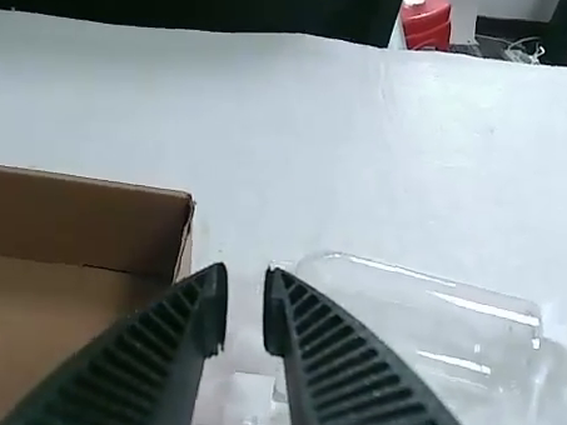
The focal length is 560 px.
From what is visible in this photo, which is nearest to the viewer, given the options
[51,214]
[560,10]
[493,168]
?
[51,214]

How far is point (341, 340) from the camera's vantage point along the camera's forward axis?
107mm

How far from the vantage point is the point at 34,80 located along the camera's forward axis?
395 mm

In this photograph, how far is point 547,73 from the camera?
473mm

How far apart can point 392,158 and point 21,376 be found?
0.247 meters

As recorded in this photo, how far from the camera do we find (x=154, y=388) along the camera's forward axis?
9.3 cm

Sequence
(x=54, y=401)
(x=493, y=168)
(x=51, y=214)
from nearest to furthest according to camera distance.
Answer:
(x=54, y=401), (x=51, y=214), (x=493, y=168)

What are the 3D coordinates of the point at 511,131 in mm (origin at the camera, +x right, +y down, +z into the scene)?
(160, -57, 402)

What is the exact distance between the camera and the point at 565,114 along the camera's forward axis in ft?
1.404

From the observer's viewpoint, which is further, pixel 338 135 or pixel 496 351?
pixel 338 135

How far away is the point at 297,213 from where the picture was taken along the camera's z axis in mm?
316

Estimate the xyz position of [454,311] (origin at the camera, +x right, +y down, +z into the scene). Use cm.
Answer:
(8.1, 4.7, 27.3)

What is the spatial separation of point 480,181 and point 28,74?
31.9cm

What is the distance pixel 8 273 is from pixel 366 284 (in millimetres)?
169

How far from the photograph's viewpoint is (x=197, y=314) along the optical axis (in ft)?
0.382

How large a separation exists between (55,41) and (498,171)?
340mm

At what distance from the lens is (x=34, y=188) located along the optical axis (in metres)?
0.236

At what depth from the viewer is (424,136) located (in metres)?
0.387

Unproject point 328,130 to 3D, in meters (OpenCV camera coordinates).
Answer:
(0.031, -0.056, 0.385)

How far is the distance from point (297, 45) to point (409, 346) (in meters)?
0.293

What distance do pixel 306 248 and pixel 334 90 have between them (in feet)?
0.567

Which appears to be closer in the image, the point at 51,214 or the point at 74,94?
the point at 51,214
